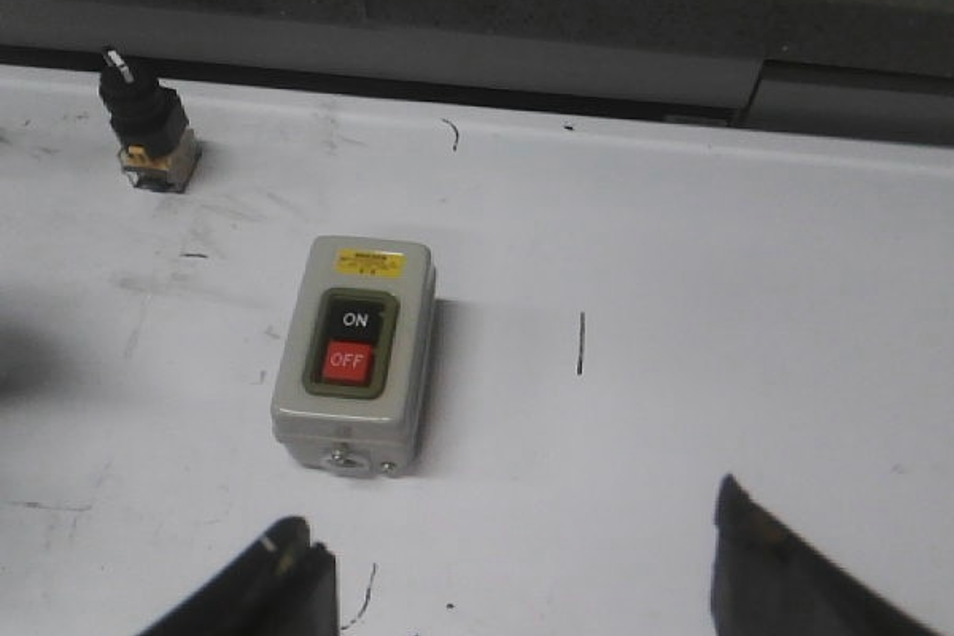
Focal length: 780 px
claw tip to the grey switch box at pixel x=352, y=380 distance:
0.210 m
